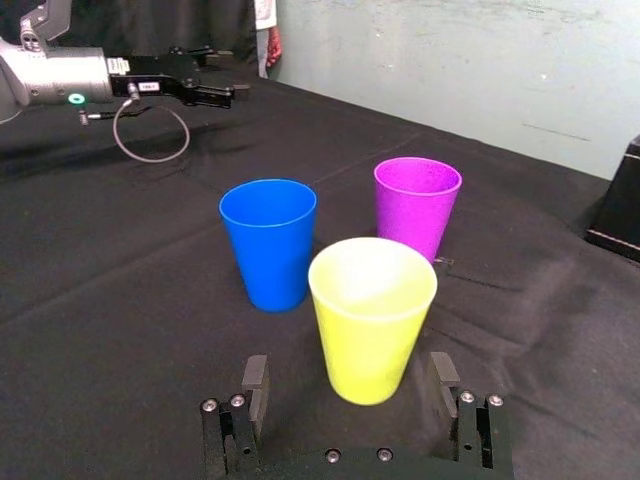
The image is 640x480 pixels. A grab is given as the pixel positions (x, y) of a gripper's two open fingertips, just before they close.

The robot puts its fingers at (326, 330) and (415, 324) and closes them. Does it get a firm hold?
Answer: No

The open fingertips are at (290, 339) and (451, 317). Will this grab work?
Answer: Yes

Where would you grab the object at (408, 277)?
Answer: [[290, 306], [448, 323]]

